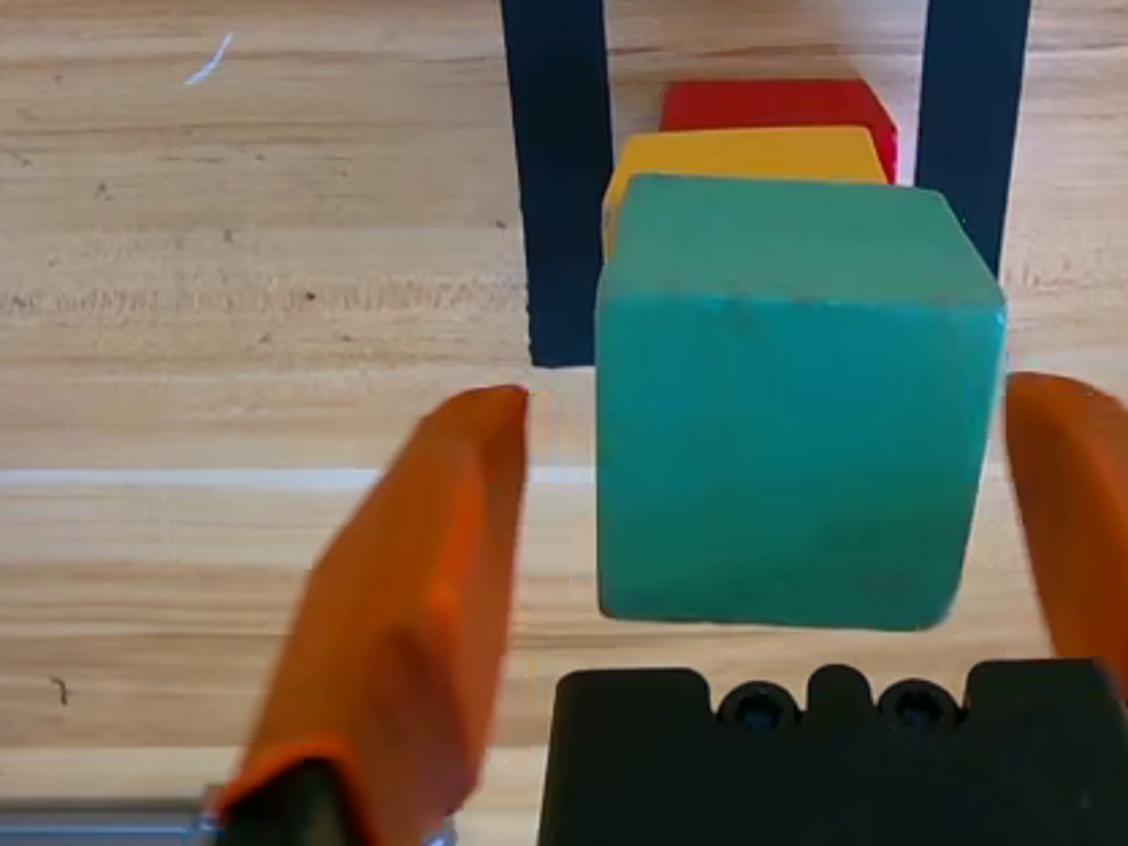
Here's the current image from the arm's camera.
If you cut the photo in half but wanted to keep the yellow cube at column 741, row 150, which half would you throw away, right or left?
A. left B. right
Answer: A.
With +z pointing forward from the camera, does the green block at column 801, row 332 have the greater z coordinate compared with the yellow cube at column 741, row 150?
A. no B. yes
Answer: A.
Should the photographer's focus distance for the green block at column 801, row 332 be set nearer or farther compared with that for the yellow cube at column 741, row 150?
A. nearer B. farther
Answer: A.
